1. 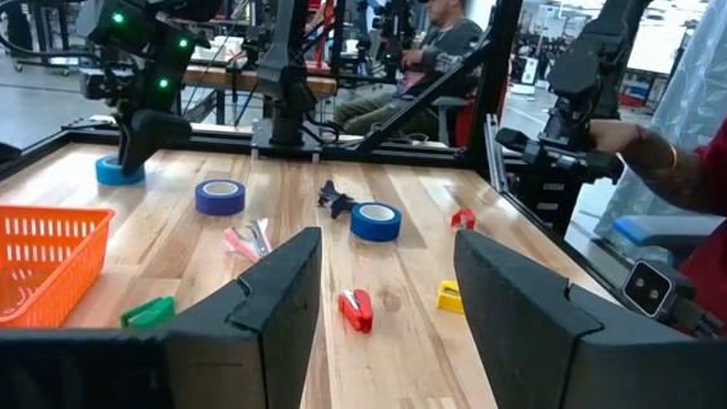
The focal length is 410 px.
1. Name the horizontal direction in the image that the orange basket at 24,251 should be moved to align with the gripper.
Right.
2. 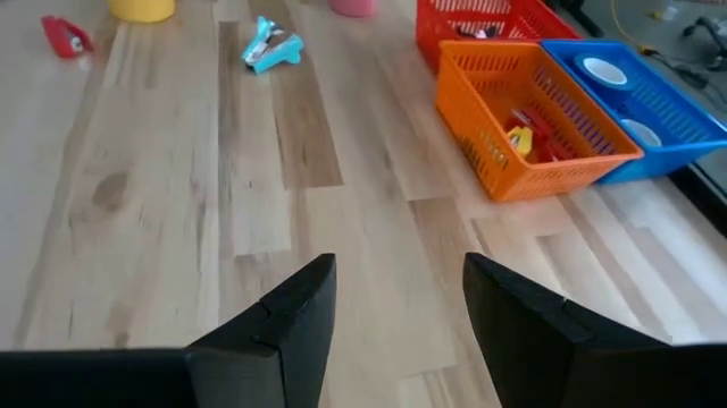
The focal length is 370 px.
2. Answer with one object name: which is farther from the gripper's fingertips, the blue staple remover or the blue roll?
The blue roll.
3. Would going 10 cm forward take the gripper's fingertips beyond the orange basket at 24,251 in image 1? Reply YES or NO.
NO.
